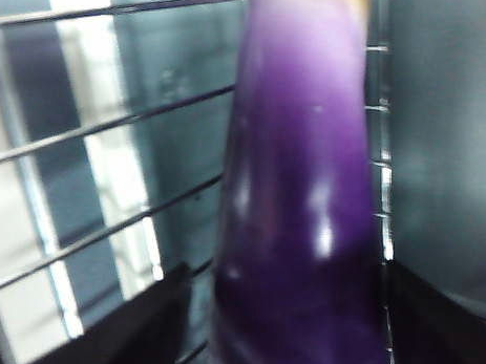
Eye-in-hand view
Input: In the wrist camera image, what side-to-side and up-down translation aligns the tool tip with the eggplant?
Output: 0.2 cm to the right, 0.2 cm down
Input: How far off is the eggplant from whoever took this picture?
Output: 10.3 cm
